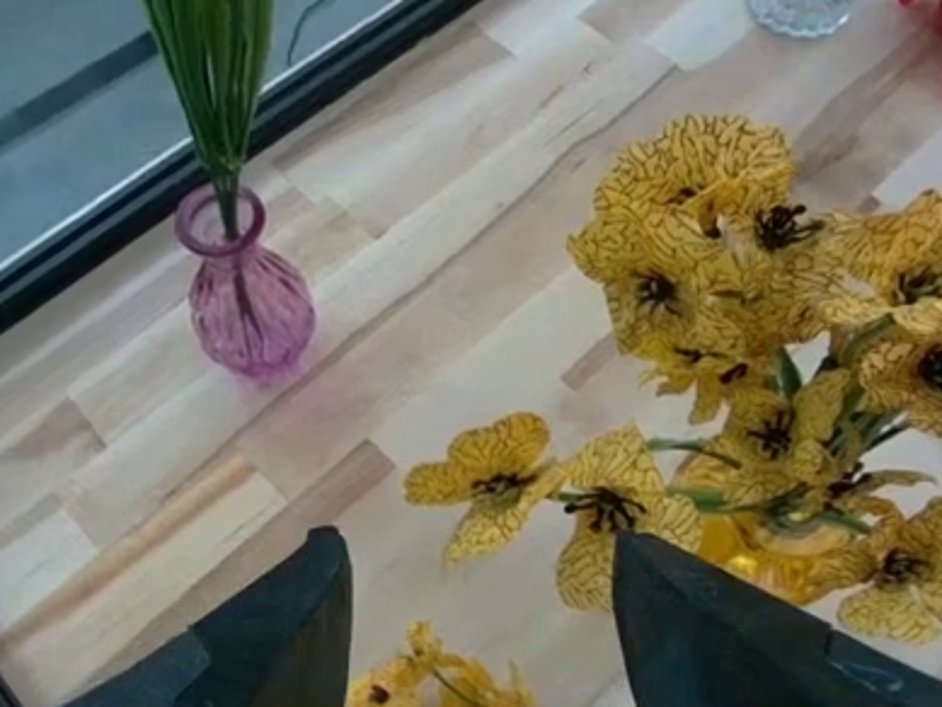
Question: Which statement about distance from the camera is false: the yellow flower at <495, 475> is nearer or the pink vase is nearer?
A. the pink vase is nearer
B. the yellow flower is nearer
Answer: A

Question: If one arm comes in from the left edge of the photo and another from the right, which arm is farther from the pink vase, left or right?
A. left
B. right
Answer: B

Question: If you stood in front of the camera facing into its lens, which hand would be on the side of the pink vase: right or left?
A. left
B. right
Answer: B

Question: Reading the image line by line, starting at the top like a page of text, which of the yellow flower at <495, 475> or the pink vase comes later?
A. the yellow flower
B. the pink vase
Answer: A

